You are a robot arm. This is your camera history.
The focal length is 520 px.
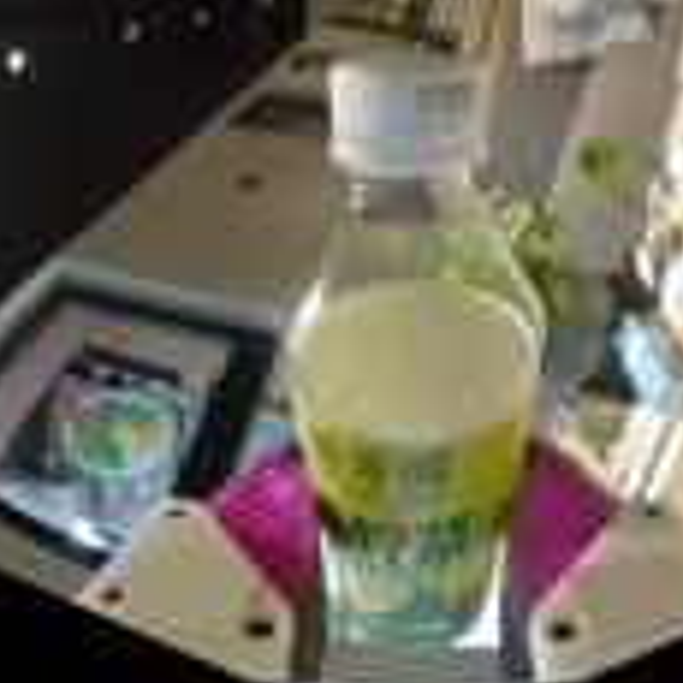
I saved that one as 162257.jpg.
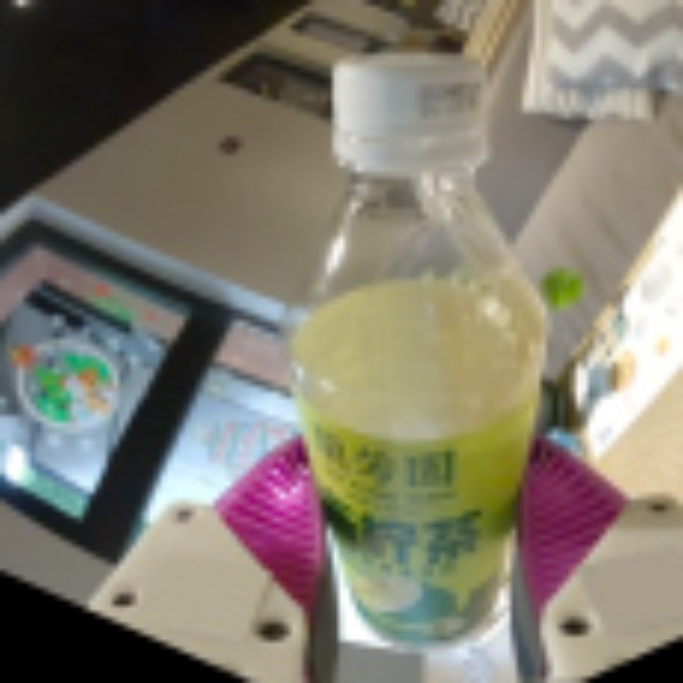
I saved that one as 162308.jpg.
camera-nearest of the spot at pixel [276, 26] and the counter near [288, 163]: The counter near [288, 163].
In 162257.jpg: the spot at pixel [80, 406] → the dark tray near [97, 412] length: 0.07 m.
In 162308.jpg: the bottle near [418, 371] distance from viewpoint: 0.09 m.
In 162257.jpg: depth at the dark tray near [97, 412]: 1.61 m.
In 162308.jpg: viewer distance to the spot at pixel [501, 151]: 1.34 m.
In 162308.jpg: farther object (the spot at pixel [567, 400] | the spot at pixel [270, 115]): The spot at pixel [270, 115].
